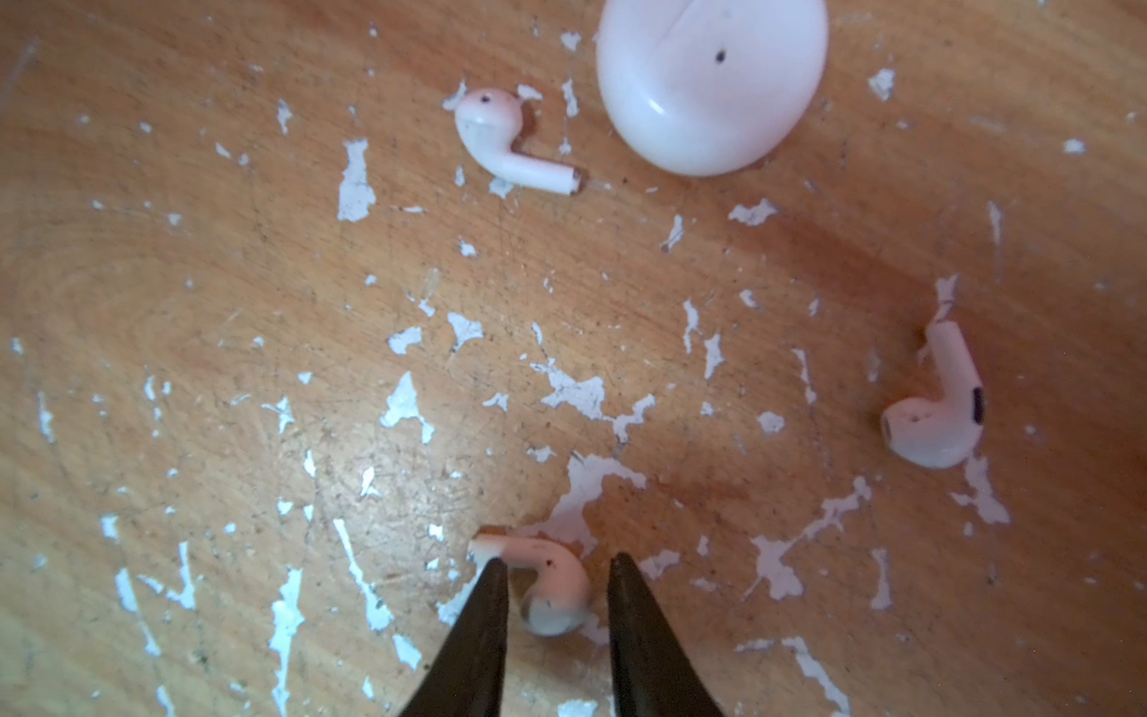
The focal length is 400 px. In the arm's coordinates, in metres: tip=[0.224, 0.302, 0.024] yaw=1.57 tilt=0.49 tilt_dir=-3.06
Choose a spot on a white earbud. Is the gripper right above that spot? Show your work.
White earbud: pixel (934, 431)
Where the gripper would land: (556, 568)
Gap right in the picture ≈ 0.087 m
Gap up in the picture ≈ 0.032 m
Picture right, in the arm's axes = (cos(yaw), sin(yaw)) = (cos(1.57), sin(1.57)) = (0.001, 1.000)
Picture up, in the arm's axes = (-sin(yaw), cos(yaw)) = (-1.000, 0.001)
Move = gap right × picture right + gap up × picture up = 0.087 × (0.001, 1.000) + 0.032 × (-1.000, 0.001) = (-0.032, 0.087) m
New position = tip + move = (0.224, 0.302) + (-0.032, 0.087) = (0.192, 0.389) m
Length of the move = √((-0.032)² + 0.087²) = 0.093 m
Lined up (within 0.02 m)? 0.093 ≥ 0.02, so no
